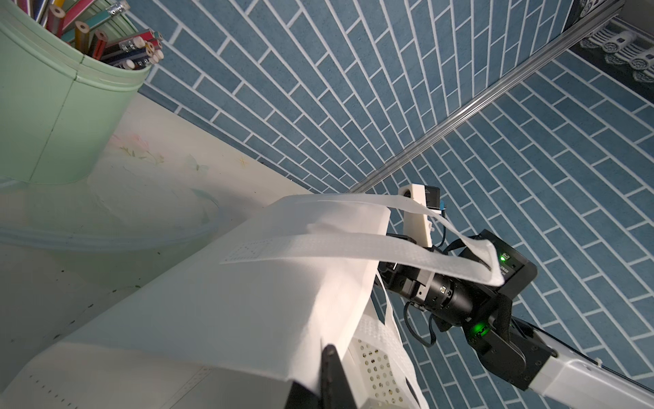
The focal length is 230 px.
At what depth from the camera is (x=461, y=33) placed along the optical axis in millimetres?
554

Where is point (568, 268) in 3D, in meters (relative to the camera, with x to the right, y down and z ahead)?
(0.632, 0.114, 0.579)

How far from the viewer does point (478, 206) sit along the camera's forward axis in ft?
2.35

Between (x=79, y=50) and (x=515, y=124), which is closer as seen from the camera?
(x=79, y=50)

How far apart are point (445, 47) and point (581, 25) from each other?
16.27 inches

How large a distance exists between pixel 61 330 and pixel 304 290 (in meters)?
0.25

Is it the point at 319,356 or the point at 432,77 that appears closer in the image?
the point at 319,356

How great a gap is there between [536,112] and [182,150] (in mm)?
955

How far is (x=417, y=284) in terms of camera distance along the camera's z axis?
0.864 ft

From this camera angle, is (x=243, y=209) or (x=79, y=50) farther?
(x=243, y=209)

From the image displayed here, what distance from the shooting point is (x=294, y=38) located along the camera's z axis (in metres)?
0.44

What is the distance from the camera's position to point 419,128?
0.79 meters

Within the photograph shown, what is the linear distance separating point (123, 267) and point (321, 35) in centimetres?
49.1

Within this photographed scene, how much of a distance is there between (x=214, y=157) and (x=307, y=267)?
0.44 metres

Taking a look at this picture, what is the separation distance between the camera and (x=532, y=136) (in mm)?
676

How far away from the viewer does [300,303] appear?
98 millimetres

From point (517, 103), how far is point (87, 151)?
1.02 meters

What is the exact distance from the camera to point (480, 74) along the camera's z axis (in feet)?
2.25

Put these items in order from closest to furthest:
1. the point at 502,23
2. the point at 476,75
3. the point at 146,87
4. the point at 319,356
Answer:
1. the point at 319,356
2. the point at 146,87
3. the point at 502,23
4. the point at 476,75

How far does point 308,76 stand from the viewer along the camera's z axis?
51.2cm

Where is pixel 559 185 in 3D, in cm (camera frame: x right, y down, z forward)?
(65.2, -8.8, 62.2)

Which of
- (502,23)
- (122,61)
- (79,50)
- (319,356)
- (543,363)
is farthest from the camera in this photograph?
(502,23)

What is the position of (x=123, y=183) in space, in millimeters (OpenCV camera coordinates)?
(-262, -45, 305)
